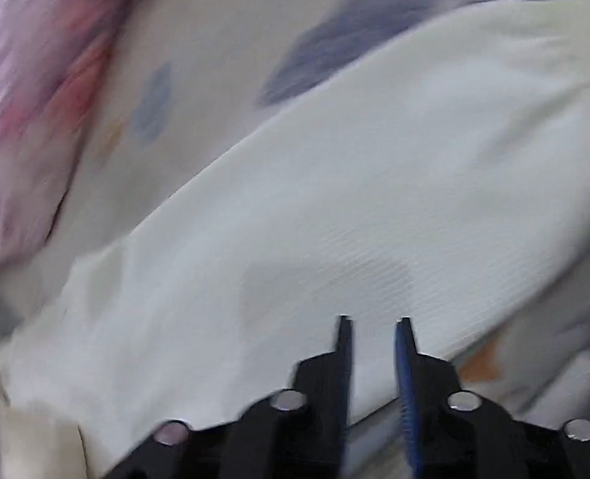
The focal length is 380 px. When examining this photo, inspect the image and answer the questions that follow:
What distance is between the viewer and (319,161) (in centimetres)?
21.5

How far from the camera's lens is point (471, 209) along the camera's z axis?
17.0 cm

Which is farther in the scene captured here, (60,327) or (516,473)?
(60,327)

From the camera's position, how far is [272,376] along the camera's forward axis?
0.712ft

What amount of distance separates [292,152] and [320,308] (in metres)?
0.095

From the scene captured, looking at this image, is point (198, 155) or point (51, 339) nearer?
point (198, 155)

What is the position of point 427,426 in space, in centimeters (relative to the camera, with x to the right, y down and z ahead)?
(2.7, 4.0, 7.1)

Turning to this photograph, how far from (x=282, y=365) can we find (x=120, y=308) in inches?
6.76

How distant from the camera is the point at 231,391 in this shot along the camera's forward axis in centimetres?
23.3

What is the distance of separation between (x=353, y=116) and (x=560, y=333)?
16.3 cm

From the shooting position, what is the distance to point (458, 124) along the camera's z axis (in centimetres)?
17.5

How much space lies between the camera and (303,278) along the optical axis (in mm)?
211

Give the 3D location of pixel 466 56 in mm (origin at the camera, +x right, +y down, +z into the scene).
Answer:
(91, -103, 178)

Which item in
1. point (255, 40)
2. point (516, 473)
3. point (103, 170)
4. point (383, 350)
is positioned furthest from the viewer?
point (103, 170)

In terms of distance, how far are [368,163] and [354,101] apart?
40mm

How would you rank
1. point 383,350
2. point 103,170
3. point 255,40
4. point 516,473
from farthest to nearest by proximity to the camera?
point 103,170, point 255,40, point 383,350, point 516,473

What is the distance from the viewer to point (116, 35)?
0.340 metres

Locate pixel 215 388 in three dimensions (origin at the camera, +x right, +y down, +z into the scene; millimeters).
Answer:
(-56, 98, 238)

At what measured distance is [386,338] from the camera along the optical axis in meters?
0.189

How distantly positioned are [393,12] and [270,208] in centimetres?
14.9

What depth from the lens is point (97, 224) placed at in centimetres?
32.9

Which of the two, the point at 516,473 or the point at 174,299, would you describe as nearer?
the point at 516,473

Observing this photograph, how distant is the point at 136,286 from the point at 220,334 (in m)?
0.101
